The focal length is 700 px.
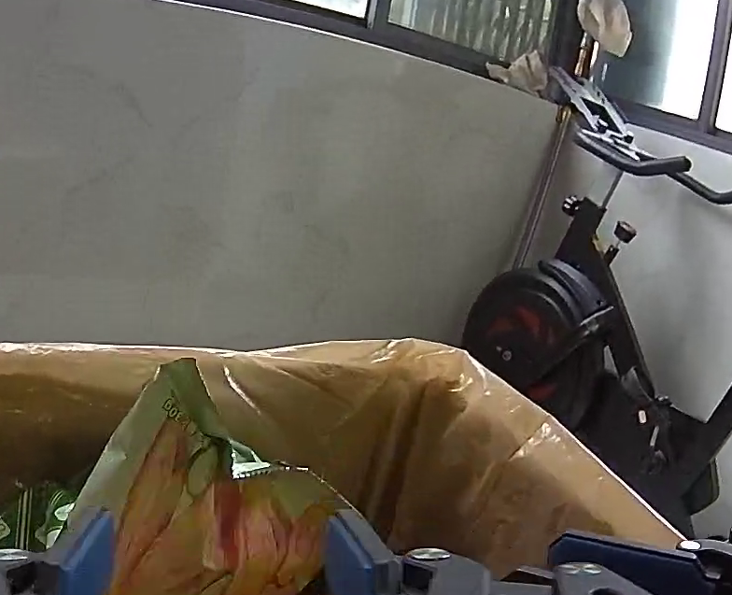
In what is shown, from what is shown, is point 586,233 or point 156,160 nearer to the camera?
point 156,160

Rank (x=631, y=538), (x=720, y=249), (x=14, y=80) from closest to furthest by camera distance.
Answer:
(x=631, y=538) → (x=14, y=80) → (x=720, y=249)

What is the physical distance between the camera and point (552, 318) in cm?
166.8

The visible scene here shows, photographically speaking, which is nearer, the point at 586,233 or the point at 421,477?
the point at 421,477

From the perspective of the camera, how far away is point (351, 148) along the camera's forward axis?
1.659 metres

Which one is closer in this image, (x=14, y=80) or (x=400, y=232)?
(x=14, y=80)

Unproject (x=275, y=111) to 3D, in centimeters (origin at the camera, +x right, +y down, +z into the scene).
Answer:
(-19.0, -41.7, 151.7)

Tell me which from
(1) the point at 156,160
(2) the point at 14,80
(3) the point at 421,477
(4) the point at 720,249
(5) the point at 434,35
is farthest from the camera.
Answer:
(5) the point at 434,35

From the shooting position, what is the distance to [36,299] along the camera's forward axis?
1.343m

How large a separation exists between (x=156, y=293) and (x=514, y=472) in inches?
51.99

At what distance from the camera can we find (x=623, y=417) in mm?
1498

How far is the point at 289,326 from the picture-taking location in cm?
173.5

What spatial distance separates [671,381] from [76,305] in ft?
4.779

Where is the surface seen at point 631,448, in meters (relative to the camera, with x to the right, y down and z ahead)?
(0.607, 0.319, 1.462)

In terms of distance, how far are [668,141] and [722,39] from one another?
0.359 meters

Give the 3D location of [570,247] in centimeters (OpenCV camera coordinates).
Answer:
(50.9, -12.6, 167.9)

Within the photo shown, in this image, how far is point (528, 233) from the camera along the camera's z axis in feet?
6.690

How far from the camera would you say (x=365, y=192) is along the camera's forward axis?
172.5cm

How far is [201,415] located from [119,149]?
1.270 metres

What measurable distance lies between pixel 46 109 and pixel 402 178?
2.941 feet

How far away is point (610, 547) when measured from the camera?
0.224 metres

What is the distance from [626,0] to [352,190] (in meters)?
1.154

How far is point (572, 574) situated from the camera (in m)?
0.095
